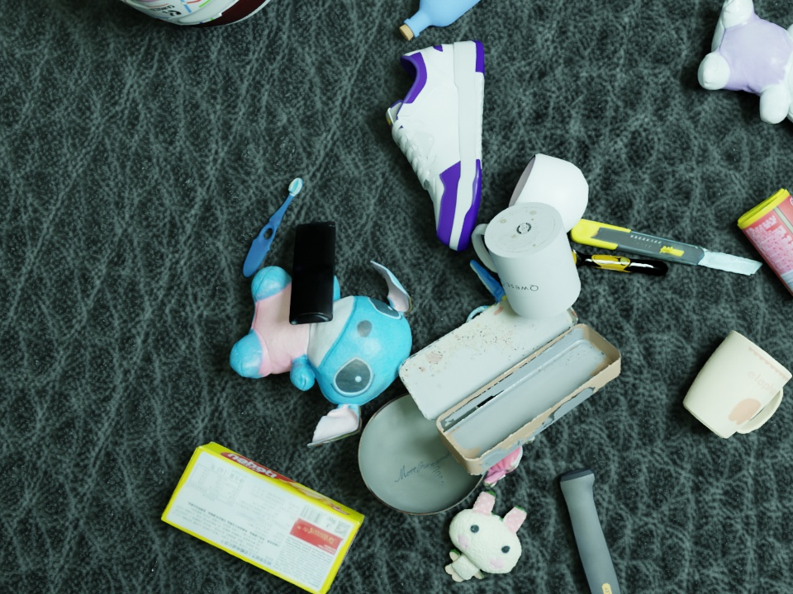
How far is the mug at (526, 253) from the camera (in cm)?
82.6
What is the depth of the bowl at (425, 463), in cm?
84.1
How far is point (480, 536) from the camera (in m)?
0.834
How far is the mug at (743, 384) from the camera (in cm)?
86.9
